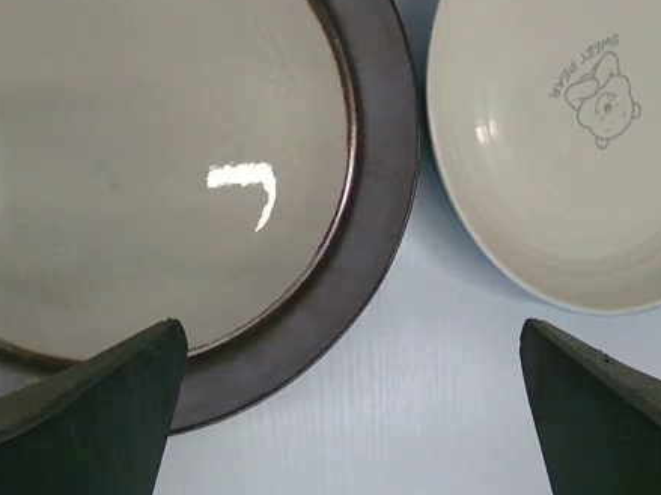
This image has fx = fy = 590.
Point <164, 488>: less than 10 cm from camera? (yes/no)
no

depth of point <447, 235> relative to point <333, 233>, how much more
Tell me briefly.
by 4.1 cm

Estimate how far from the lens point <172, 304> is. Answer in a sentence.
The camera is 23.1 cm from point <172, 304>.

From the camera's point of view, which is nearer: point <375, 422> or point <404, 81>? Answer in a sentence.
That's point <404, 81>.

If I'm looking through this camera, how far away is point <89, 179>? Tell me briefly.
22.3 cm or so.

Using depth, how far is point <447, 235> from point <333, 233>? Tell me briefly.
Around 6.8 cm, point to point.

